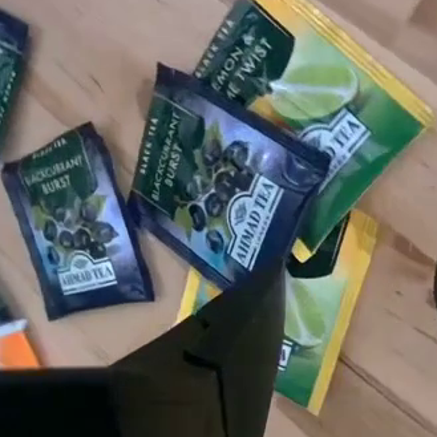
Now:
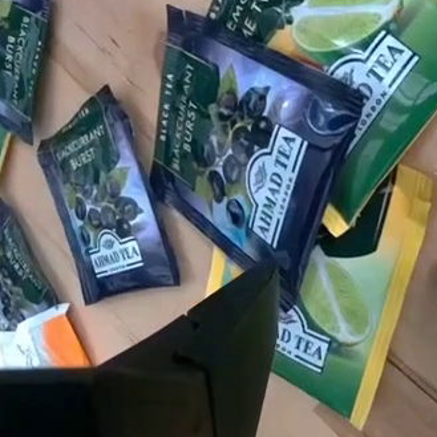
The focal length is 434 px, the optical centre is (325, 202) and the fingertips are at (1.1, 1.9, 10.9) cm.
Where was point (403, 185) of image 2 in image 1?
[355, 223]
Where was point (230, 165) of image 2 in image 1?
[212, 201]
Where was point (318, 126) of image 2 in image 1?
[292, 178]
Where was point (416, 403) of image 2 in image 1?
[360, 391]
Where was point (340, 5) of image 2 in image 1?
[311, 85]
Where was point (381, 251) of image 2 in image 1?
[335, 273]
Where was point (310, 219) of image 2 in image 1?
[282, 249]
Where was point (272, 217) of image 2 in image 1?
[250, 246]
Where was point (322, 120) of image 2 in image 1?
[296, 174]
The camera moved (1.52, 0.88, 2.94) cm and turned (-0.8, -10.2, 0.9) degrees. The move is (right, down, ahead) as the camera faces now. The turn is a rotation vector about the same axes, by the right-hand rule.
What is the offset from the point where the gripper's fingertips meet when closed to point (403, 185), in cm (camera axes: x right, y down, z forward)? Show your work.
In image 1: (355, 223)
Lens distortion: small
With the camera's turn undone = (355, 223) rotated by (0.8, 10.2, -0.9) degrees = (435, 216)
Disparity in x = 435 - 403 = 32 px
Pixels from centre = 435 - 325 = 110 px
Depth = (focal length · move right - pixels from centre · move ahead) / disparity = (434 · 1.52 - 110 · 2.94) / 32 = (659.68 - 323.4) / 32 = 336.28 / 32 = 10.5 cm
Right of the camera = (x - centre x) · depth / focal length = (403 - 325) · 10.5 / 434 = 1.9 cm
Down from the camera = (y - centre y) · depth / focal length = (185 - 202) · 10.5 / 434 = -0.4 cm
From the fingertips = (right, down, depth) - fingertips = (1.9, -0.4, 10.5) - (1.1, 1.9, 10.9) = (0.8, -2.3, -0.4) cm
Is that point where the fingertips would close? no
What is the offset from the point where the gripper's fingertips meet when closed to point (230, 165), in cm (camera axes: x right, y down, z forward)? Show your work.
In image 1: (212, 201)
Lens distortion: small
With the camera's turn undone = (212, 201) rotated by (0.8, 10.2, -0.9) degrees = (292, 196)
Disparity in x = 292 - 230 = 62 px
Pixels from centre = 292 - 325 = -33 px
Depth = (focal length · move right - pixels from centre · move ahead) / disparity = (434 · 1.52 - (-33) · 2.94) / 62 = (659.68 - (-97.02)) / 62 = 756.7 / 62 = 12.2 cm
Right of the camera = (x - centre x) · depth / focal length = (230 - 325) · 12.2 / 434 = -2.7 cm
Down from the camera = (y - centre y) · depth / focal length = (165 - 202) · 12.2 / 434 = -1.0 cm
From the fingertips = (right, down, depth) - fingertips = (-2.7, -1.0, 12.2) - (1.1, 1.9, 10.9) = (-3.8, -2.9, 1.3) cm
Is that point where the fingertips would close? no
